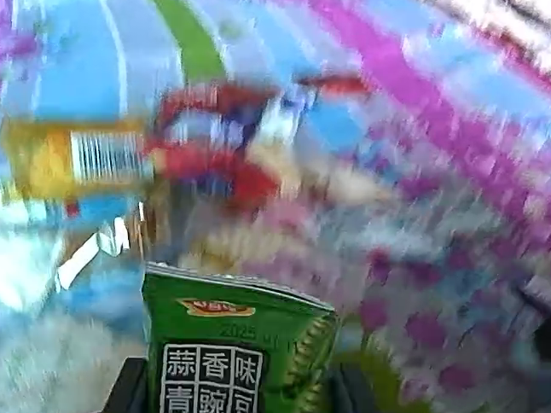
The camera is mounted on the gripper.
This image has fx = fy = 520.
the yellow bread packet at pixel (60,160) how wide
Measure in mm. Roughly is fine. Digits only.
44
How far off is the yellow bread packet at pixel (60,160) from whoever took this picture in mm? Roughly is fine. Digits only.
274
